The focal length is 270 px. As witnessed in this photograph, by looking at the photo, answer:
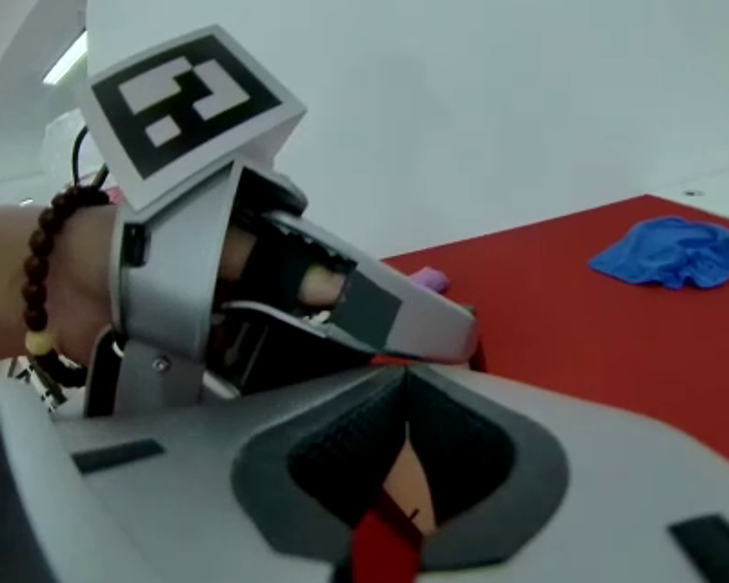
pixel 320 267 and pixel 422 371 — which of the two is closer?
pixel 422 371

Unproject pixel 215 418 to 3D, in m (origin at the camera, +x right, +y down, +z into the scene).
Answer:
(-0.032, 0.028, 0.056)

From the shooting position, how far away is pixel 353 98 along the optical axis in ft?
1.736

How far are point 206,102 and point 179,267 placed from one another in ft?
0.225

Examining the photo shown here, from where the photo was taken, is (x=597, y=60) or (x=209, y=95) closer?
(x=209, y=95)

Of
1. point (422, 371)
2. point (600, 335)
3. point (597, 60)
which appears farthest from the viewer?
point (597, 60)

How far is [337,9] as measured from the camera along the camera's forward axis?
42.9 cm

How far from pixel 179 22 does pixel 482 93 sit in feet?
2.786

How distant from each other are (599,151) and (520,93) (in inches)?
10.50

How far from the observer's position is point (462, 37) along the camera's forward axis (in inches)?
16.66

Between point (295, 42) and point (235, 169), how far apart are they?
663mm

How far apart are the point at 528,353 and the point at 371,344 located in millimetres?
259

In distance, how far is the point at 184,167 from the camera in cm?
8.7

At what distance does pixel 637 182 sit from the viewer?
49.8 centimetres

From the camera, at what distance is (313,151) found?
0.600m

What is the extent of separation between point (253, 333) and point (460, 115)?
24.54 inches

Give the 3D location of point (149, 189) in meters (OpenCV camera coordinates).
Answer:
(-0.077, -0.032, 0.082)

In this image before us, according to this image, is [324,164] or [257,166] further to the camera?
[324,164]

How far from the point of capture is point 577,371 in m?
0.243

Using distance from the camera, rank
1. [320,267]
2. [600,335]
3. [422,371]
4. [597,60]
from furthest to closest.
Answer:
1. [597,60]
2. [600,335]
3. [320,267]
4. [422,371]

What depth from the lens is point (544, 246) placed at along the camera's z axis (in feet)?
1.607

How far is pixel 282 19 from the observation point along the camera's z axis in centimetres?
45.0

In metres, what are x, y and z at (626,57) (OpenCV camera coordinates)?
(0.674, -0.573, 0.347)
